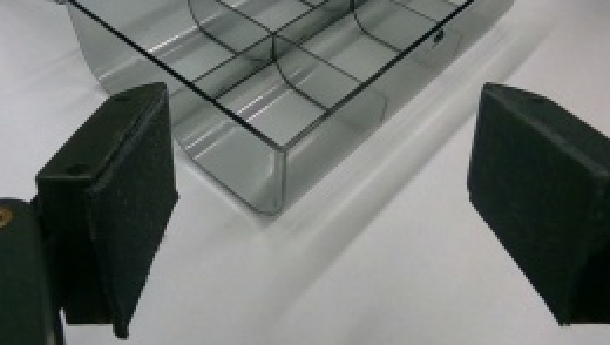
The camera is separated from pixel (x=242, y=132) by 16.0 cm.
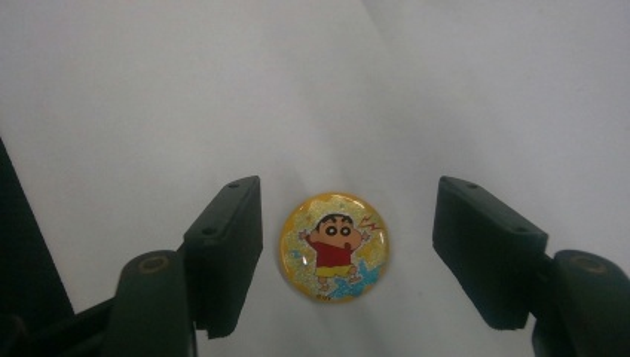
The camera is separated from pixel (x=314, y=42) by 14.5 cm.
